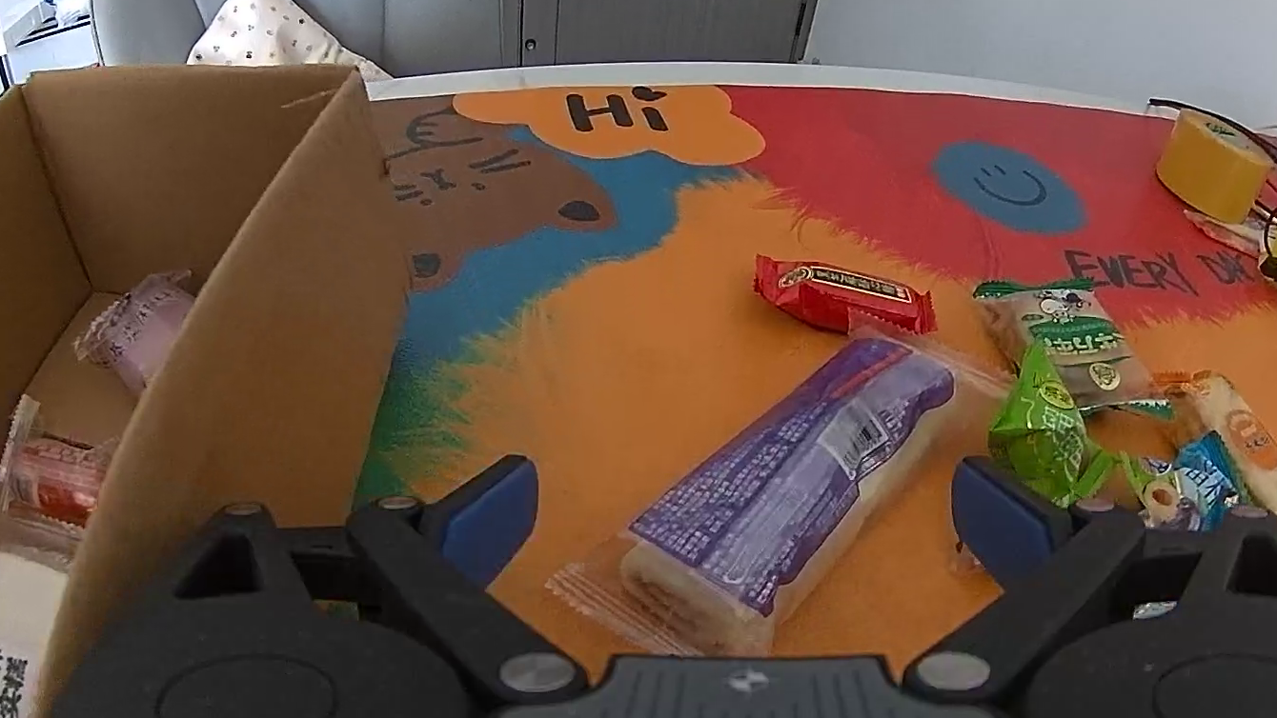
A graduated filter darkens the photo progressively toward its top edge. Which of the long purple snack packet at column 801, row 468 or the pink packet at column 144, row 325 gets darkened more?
the pink packet

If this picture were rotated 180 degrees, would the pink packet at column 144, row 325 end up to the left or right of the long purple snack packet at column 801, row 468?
right

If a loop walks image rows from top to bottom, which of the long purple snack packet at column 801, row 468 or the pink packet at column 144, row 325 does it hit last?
the long purple snack packet

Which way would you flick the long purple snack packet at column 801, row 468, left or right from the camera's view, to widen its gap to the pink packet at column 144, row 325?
right

